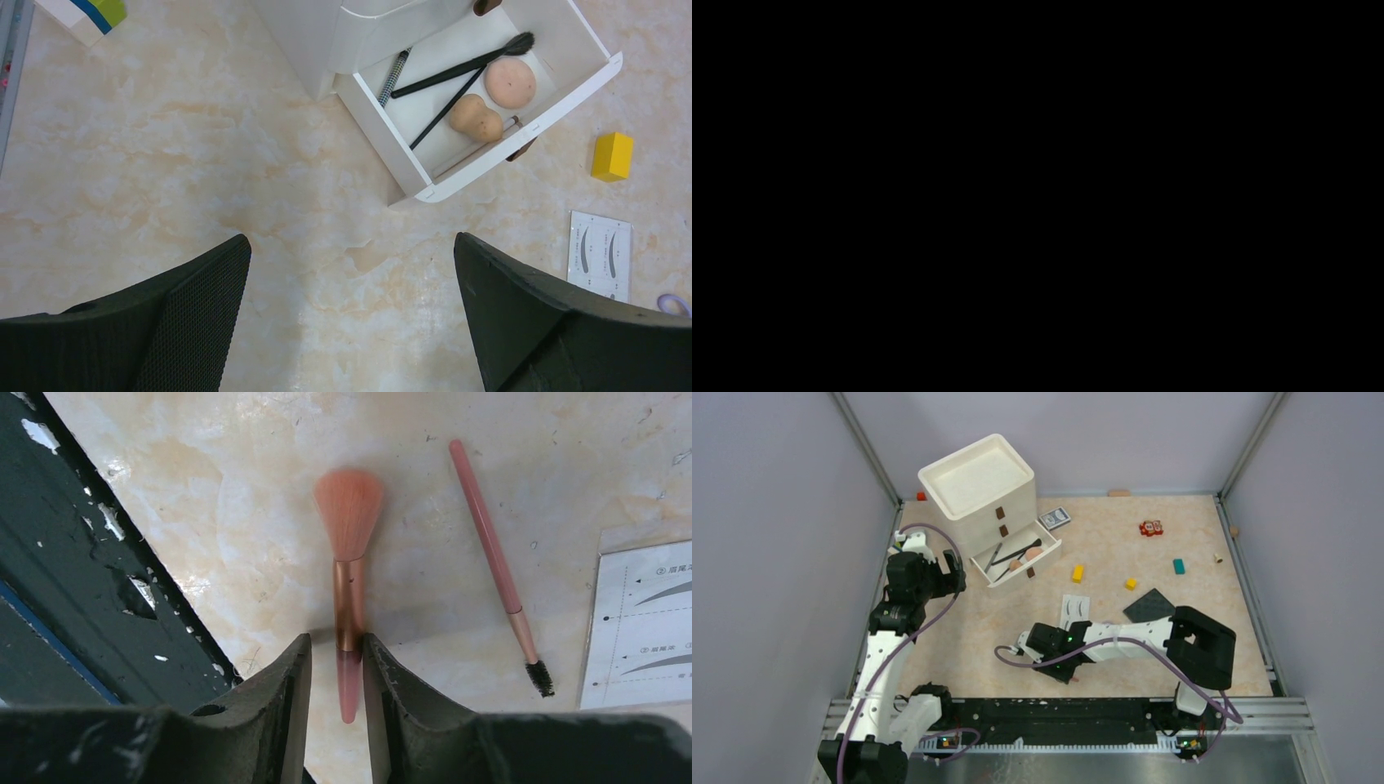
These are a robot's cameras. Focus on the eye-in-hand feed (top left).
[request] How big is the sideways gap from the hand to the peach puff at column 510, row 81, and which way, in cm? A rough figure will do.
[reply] right by 17 cm
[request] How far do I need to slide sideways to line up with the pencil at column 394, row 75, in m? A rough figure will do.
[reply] right by 0.04 m
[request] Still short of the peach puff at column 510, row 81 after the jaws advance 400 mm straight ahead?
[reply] no
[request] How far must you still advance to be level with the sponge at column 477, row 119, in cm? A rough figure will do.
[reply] 19 cm
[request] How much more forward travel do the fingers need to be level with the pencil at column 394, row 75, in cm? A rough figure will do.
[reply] 25 cm
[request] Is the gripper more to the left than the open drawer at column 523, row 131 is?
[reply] yes
